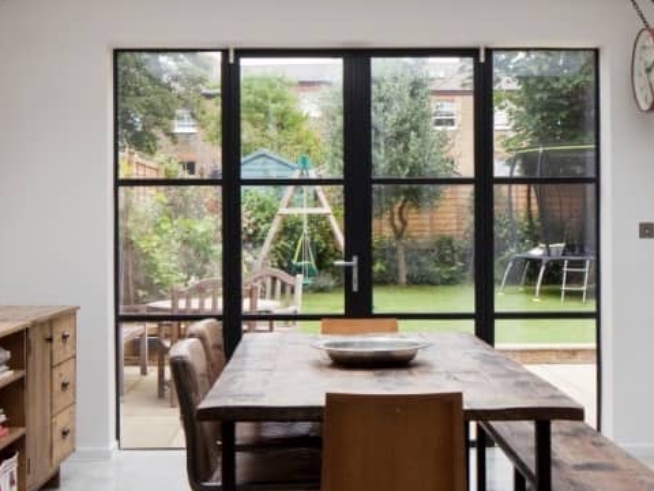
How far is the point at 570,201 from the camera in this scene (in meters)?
5.98

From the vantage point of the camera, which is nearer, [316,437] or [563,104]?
[316,437]

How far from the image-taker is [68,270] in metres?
5.97

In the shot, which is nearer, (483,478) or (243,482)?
(243,482)

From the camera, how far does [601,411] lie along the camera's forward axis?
5957mm

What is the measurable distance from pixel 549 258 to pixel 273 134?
184 centimetres

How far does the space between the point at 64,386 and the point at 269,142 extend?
1.84 m

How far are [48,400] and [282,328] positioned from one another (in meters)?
1.57

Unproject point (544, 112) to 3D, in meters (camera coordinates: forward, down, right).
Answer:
(5.96, -0.81, 1.32)

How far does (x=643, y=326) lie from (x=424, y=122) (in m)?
1.78

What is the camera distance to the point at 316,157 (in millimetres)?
6035

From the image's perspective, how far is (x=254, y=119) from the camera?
606 cm

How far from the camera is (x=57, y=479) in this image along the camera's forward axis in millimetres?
5330

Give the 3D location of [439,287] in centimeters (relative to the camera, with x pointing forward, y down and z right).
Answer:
(601, 25, 68)

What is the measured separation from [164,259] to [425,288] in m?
1.58

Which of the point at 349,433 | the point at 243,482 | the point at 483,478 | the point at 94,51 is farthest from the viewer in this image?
the point at 94,51

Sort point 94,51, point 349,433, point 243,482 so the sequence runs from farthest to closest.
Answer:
1. point 94,51
2. point 243,482
3. point 349,433

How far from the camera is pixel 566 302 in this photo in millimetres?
5986

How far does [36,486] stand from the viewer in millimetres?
4767

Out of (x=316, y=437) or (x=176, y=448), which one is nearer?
(x=316, y=437)

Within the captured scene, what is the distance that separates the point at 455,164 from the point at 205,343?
2.32 meters

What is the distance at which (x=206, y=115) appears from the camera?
6.08m

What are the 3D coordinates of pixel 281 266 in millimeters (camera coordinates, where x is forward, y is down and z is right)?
(6072, 124, -268)
